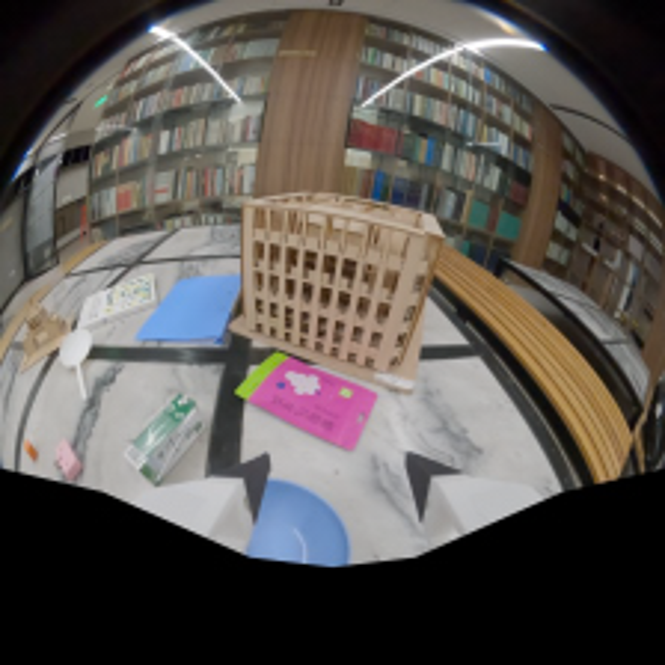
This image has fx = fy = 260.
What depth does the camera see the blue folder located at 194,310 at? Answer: 0.564 m
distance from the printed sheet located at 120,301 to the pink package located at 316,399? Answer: 0.627 m
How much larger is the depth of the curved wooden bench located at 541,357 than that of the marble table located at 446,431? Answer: 0.331 m
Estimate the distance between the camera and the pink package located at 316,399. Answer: 0.401 m
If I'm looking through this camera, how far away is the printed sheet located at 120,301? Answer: 0.545 m
